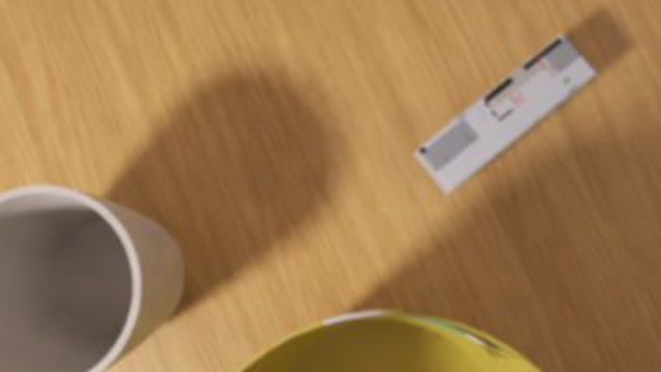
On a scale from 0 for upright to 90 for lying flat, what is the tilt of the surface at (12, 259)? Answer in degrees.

5°

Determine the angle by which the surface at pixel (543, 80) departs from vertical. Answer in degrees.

90°

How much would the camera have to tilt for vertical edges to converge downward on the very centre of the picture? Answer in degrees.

5°

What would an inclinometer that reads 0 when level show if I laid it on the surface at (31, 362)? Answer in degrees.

86°

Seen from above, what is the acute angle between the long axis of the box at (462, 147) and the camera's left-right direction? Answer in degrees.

38°

